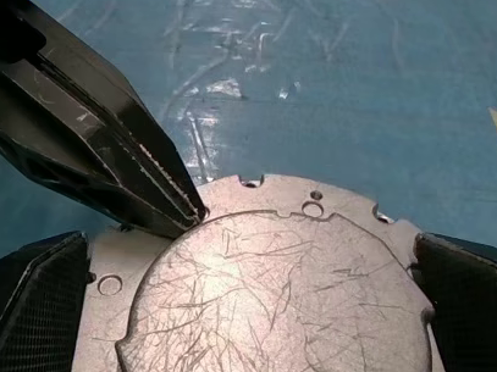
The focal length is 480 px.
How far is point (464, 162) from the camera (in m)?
0.187
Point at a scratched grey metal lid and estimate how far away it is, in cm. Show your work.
Location: (274, 350)
Edge pixels: (117, 350), (429, 350)
Size in the image = 429 - 117 = 312 px
Actual size ≈ 5.0 cm
Depth = focal length × actual size / size in the image = 480 × 5.0 / 312 = 7.7 cm
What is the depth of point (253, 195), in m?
0.106
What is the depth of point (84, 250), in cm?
9.2
